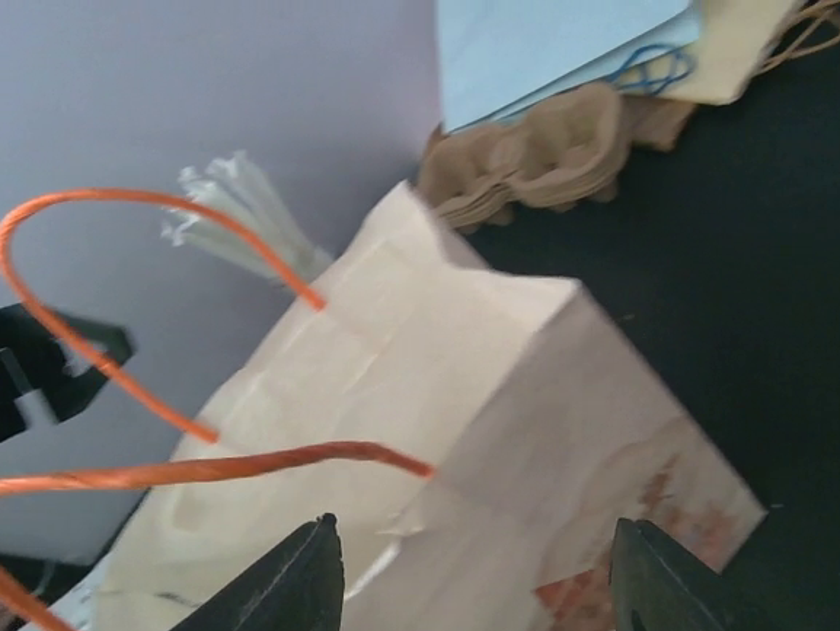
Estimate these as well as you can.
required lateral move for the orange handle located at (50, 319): Left.
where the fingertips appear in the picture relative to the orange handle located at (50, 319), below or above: Below.
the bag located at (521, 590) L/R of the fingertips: Right.
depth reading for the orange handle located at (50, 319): 28.2 centimetres.
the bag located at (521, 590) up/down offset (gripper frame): Down by 8.4 centimetres.
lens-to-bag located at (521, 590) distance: 19.1 centimetres.
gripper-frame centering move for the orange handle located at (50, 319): Left by 21.2 centimetres, then down by 3.7 centimetres.
